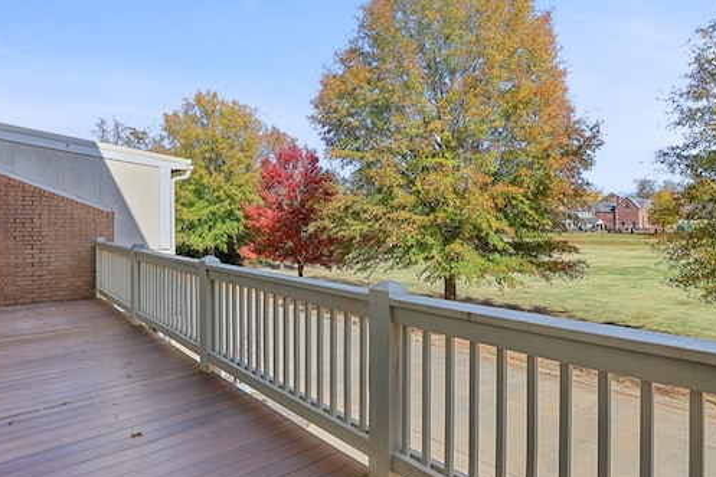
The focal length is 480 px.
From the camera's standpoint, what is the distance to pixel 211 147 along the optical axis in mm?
19048

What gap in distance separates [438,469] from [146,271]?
166 inches

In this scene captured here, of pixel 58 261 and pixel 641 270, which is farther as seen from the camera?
pixel 641 270

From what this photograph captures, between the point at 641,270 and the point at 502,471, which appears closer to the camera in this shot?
the point at 502,471

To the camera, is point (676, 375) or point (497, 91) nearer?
point (676, 375)

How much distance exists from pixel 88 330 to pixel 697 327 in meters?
12.0

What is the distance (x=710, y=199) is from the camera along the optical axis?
7.11 meters

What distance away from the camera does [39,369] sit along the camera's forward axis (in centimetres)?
391

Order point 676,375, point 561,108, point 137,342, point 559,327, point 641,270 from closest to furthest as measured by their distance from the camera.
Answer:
point 676,375 < point 559,327 < point 137,342 < point 561,108 < point 641,270

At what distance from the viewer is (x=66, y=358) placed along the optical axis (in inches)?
167

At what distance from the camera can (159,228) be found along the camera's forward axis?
906 centimetres

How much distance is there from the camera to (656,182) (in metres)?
8.59

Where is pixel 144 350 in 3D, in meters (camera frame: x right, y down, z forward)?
(-2.01, 1.06, 4.48)

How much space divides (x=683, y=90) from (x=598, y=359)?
802 centimetres

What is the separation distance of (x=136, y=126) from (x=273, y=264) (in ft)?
35.7

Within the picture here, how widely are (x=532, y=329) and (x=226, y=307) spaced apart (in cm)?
247

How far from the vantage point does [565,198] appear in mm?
9625

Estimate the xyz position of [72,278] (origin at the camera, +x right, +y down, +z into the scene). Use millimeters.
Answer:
(-4493, 636, 7491)

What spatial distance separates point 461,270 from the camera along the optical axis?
9613 millimetres

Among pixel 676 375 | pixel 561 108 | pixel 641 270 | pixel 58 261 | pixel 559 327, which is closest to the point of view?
pixel 676 375

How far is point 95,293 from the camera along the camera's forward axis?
7590mm

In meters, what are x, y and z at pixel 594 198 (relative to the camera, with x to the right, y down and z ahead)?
(4.85, -0.83, 9.89)

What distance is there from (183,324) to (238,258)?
54.2ft
